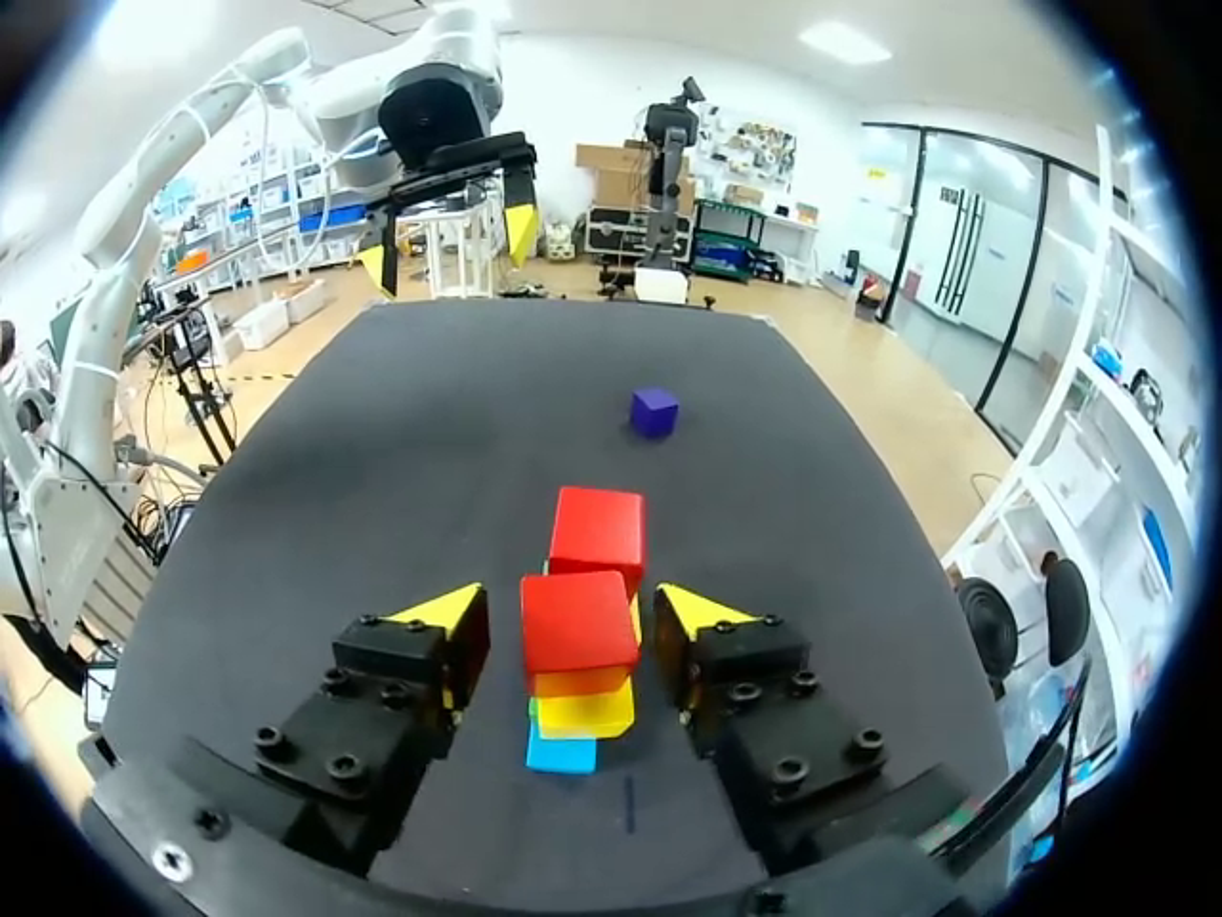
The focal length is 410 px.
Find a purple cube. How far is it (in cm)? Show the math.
Location: (653, 409)
Edges: (654, 388), (654, 440)
Size in pixels = 440 − 388 = 52 px
Actual size ≈ 4.6 cm
Distance from the camera = focal length × actual size / size in pixels = 410 × 4.6 / 52 = 36.3 cm
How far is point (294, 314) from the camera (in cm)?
232.1
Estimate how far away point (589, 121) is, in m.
2.98
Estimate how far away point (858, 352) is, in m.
2.56
